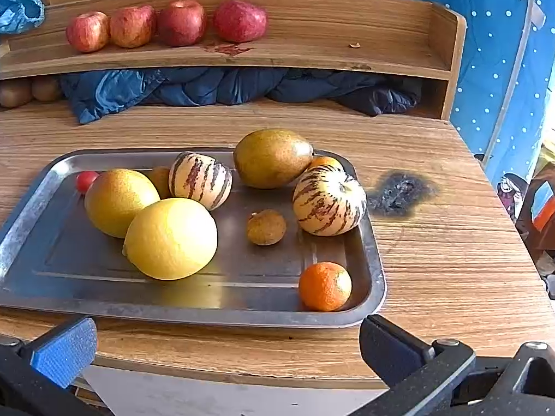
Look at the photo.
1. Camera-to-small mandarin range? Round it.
Estimated at 10 in.
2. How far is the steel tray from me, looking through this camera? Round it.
About 13 in.
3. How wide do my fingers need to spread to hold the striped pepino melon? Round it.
About 2 in across.
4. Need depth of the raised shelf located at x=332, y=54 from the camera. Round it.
About 18 in from the camera.
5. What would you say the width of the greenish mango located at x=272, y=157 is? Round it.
Close to 3 in.
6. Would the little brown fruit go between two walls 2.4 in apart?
yes
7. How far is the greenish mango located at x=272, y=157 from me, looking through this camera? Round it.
Close to 13 in.
